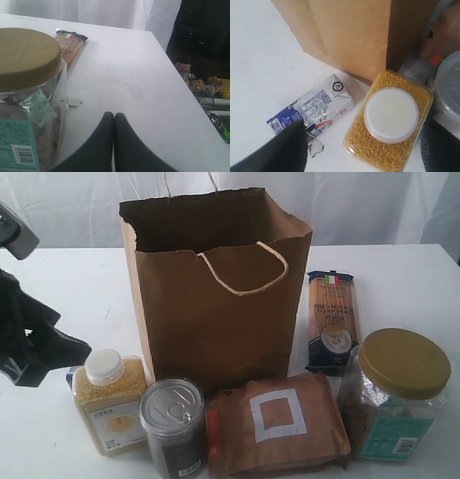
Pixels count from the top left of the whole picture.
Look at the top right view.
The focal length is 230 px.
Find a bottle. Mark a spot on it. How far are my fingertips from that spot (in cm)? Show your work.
Where the fingertips would meet: at (364, 135), depth ≈ 12.0 cm
Bottle: at (389, 122), depth ≈ 16.8 cm
Forward = object depth − fingertip depth = 16.8 − 12.0 = 4.8 cm
Right of the fingertips ≈ 1.8 cm
Down from the fingertips ≈ 0.3 cm
Straight-line distance = √(forward² + right² + down²) = √(4.8² + 1.8² + 0.3²) = 5.1 cm
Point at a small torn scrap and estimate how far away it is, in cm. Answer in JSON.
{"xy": [315, 146], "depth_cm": 31.9}
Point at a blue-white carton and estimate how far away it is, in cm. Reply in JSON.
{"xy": [313, 108], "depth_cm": 28.6}
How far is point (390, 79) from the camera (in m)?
0.21
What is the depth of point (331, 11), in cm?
18.8
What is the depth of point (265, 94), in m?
0.35
